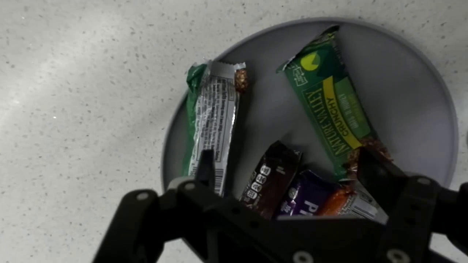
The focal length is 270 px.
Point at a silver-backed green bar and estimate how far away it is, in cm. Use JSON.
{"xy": [215, 106], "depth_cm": 21.1}
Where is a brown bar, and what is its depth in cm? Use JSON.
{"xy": [272, 179], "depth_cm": 22.5}
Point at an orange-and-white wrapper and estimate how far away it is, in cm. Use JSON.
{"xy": [338, 201], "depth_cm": 22.6}
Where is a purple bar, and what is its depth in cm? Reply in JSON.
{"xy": [307, 194], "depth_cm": 22.6}
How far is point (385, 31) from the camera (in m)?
0.21
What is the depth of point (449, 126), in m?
0.25
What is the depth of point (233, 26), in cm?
21.0
